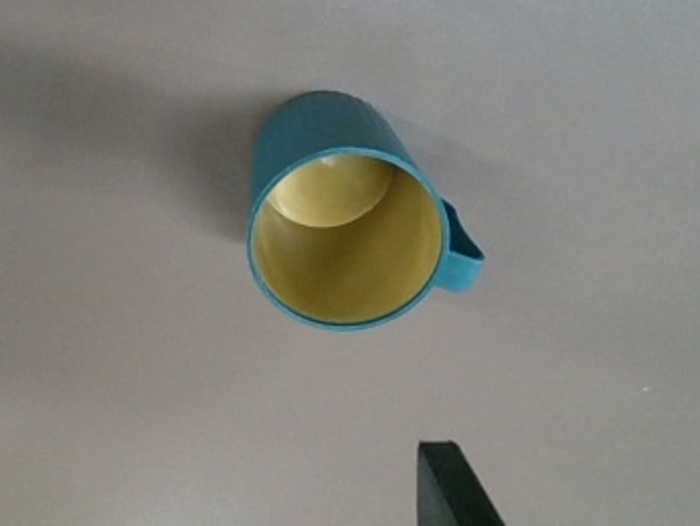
The Euclidean distance from the gripper fingertips to the cup at (353, 235) is 0.238 metres.
The left/right gap between the gripper fingers and the handle at (462, 261) measures 0.107 metres right.
From the viewpoint of this photo, the handle at (462, 261) is 0.332 metres away.
